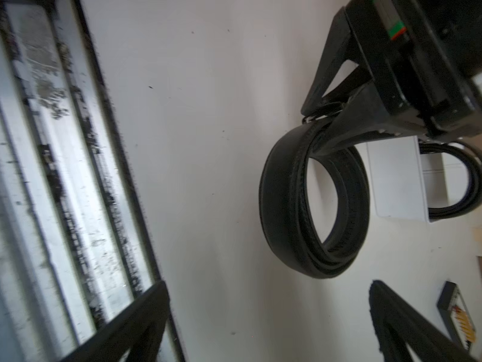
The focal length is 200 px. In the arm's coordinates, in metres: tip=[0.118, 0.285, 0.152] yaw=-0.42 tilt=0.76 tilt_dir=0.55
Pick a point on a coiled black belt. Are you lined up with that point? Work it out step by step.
Coiled black belt: at (320, 259)
Where the gripper would land if lowered straight down: (202, 244)
Offset right in the picture ≈ 0.060 m
Offset up in the picture ≈ 0.004 m
Picture right, in the arm's axes = (cos(yaw), sin(yaw)) = (cos(-0.42), sin(-0.42)) = (0.913, -0.408)
Picture up, in the arm's axes = (-sin(yaw), cos(yaw)) = (0.408, 0.913)
Move = offset right × picture right + offset up × picture up = 0.060 × (0.913, -0.408) + 0.004 × (0.408, 0.913) = (0.056, -0.021) m
New position = tip + move = (0.118, 0.285) + (0.056, -0.021) = (0.174, 0.264) m
Distance to move = √(0.056² + (-0.021)²) = 0.060 m
Lined up (within 0.02 m)? 0.060 ≥ 0.02, so no
